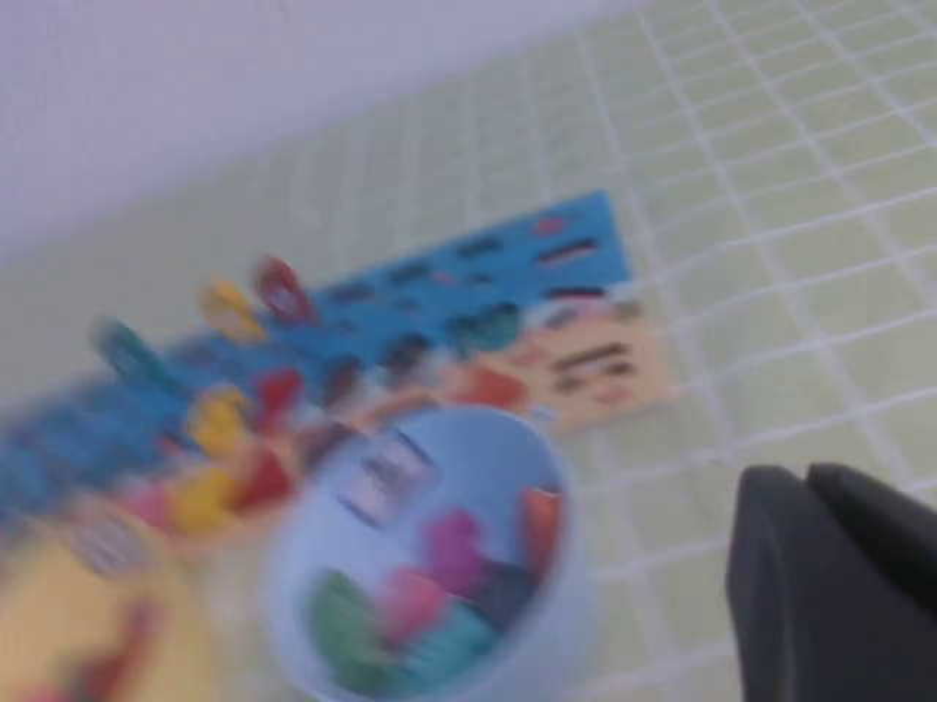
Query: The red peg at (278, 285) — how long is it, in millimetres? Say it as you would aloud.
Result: forty-one millimetres
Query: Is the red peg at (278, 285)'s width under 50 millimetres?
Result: yes
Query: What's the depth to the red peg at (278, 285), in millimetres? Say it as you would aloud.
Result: five hundred twenty-five millimetres
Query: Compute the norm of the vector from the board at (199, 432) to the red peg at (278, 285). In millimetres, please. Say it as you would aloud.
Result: ninety-nine millimetres
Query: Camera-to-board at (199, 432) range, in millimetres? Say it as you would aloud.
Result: four hundred eighty-seven millimetres
